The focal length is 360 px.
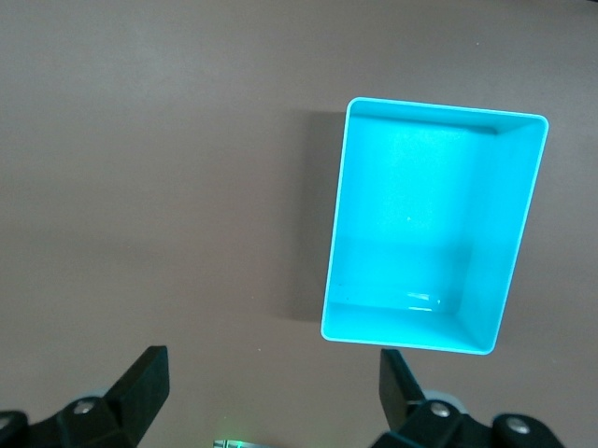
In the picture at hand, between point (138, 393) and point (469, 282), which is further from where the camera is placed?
point (469, 282)

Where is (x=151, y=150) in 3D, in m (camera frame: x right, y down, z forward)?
(-0.229, -0.114, 0.551)

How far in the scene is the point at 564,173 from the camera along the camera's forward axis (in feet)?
1.785

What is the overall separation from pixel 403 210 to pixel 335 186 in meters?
0.112

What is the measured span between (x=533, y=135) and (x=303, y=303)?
40.5 centimetres

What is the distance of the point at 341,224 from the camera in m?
0.569

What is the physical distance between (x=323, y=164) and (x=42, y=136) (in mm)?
434

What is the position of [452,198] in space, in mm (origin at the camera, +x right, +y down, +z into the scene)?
(233, -42, 555)

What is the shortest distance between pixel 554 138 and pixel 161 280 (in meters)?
0.650

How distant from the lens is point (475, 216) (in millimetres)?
560

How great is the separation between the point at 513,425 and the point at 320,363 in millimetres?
558

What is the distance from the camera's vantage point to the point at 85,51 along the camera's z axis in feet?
1.716

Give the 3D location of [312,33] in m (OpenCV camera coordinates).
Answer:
(0.016, -0.274, 0.511)

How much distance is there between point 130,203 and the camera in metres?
0.569

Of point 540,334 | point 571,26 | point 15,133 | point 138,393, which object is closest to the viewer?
point 138,393

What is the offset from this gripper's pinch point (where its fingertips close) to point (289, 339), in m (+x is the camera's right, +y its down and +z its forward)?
(-0.010, 0.133, 0.449)

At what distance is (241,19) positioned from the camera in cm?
51.0

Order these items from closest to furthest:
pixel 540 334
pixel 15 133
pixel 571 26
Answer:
pixel 571 26 < pixel 15 133 < pixel 540 334

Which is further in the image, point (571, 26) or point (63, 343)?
point (63, 343)

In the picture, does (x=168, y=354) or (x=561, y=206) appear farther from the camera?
(x=168, y=354)

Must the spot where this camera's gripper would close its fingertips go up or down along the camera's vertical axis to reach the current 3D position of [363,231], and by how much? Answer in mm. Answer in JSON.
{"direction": "up", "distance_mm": 51}

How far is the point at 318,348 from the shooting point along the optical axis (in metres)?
0.615

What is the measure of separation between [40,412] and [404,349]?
664mm

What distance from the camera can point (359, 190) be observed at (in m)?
0.557

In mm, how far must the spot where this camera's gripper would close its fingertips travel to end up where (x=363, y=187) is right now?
423

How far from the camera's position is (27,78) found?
532 millimetres

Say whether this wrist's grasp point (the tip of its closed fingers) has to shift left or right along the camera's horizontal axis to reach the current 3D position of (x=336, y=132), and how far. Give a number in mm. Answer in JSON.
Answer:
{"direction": "right", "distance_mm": 64}
